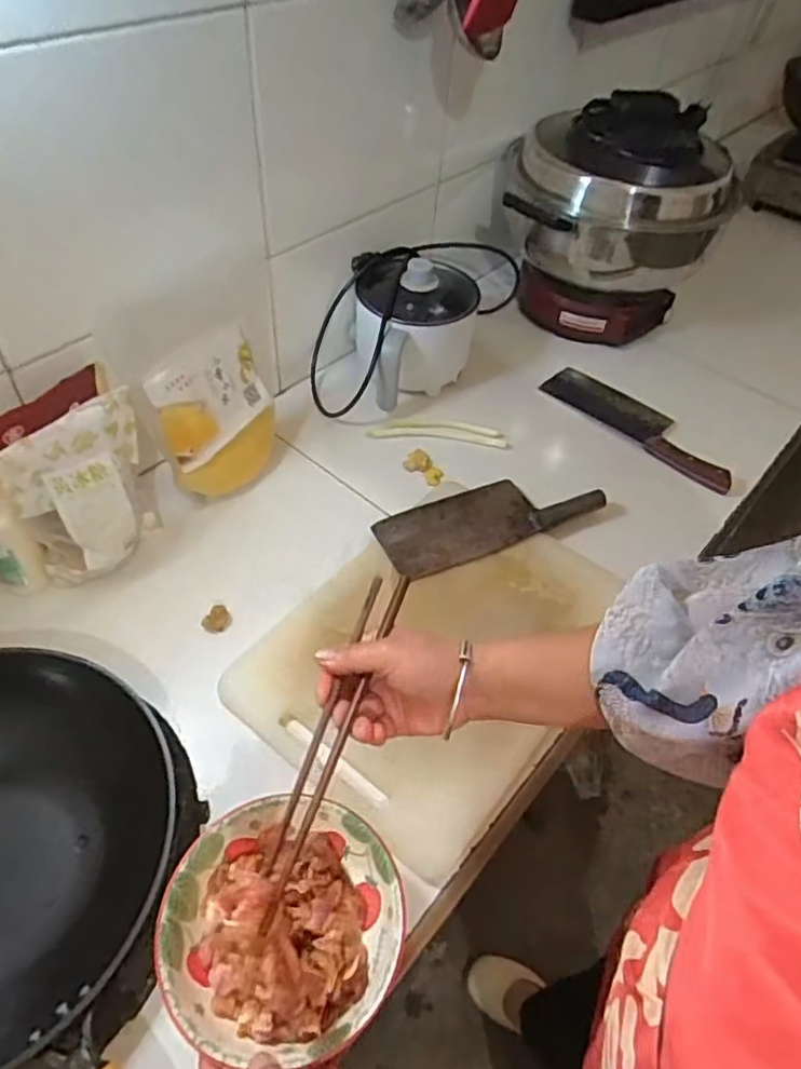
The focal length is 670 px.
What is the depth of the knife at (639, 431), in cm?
94.9
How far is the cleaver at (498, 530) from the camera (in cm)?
80.5
